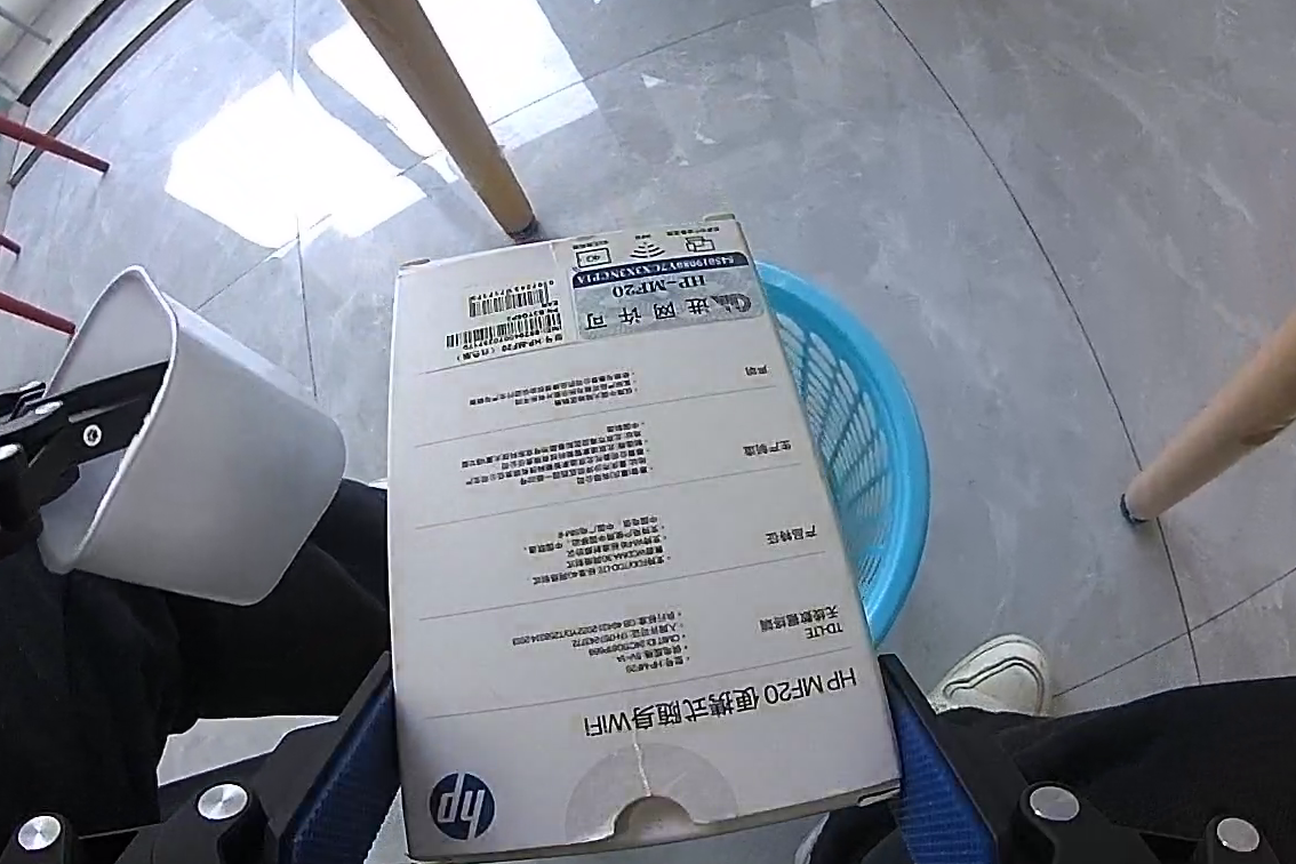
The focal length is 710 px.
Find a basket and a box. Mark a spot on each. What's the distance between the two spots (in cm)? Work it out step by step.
Basket: pixel (881, 431), depth ≈ 37.0 cm
Box: pixel (628, 628), depth ≈ 10.9 cm
Gap in the image plane ≈ 14.4 cm
Depth gap = 37.0 - 10.9 = 26.1 cm
Total distance = sqrt(gap in the image plane^2 + depth gap^2) = sqrt(14.4^2 + 26.1^2) = 29.8 cm
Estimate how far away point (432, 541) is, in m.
0.117
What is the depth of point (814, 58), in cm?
65.6
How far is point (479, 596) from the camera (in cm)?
11.2
